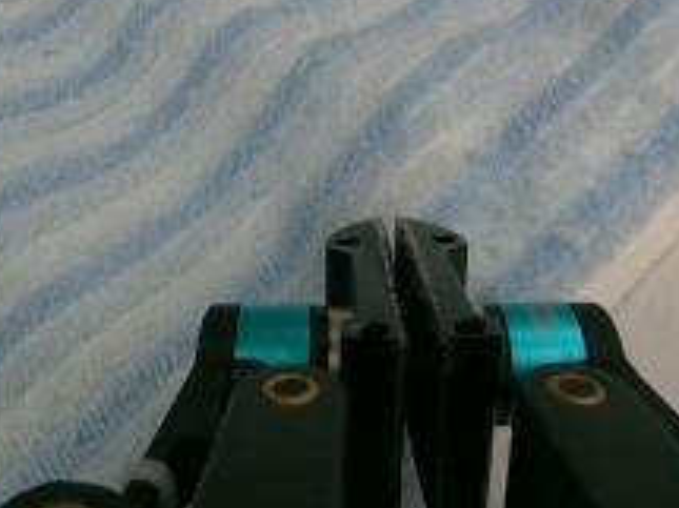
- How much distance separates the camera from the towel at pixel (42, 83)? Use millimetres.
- I'd estimate 139 millimeters.
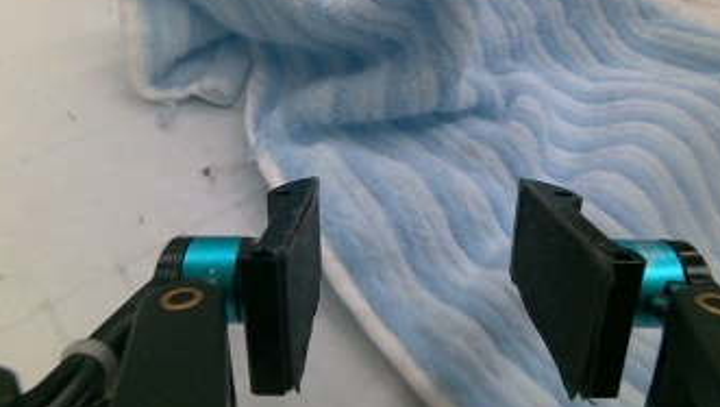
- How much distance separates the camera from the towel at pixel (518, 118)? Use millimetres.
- I'd estimate 187 millimeters.
